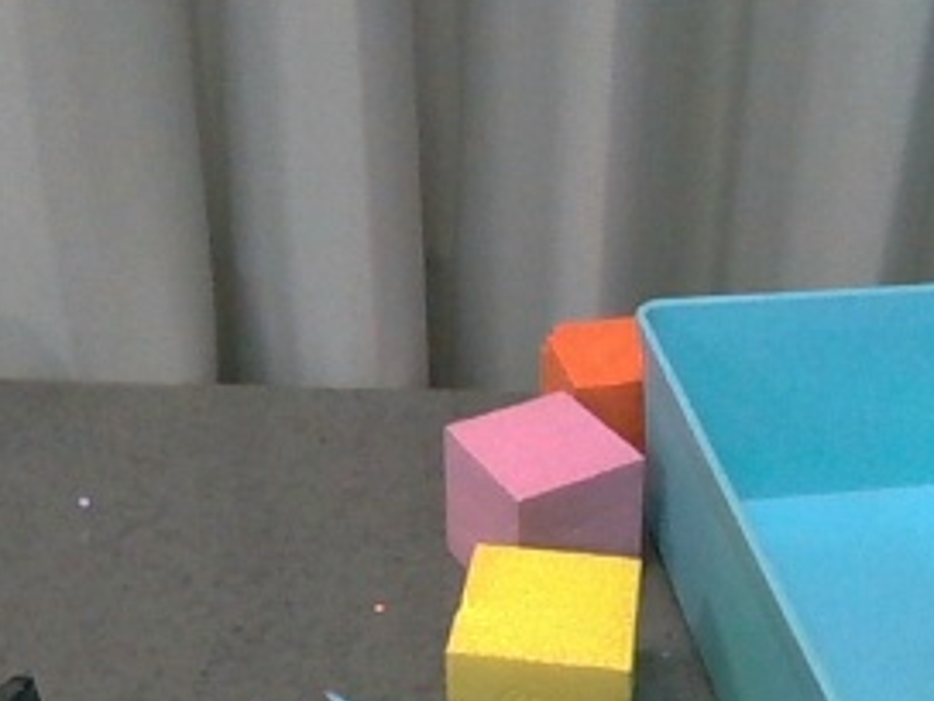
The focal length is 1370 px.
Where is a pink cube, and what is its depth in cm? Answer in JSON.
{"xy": [540, 475], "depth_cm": 51.4}
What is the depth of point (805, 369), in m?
0.577
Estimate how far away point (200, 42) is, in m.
0.642
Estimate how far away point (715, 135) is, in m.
0.695
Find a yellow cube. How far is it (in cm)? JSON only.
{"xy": [540, 658], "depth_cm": 42.2}
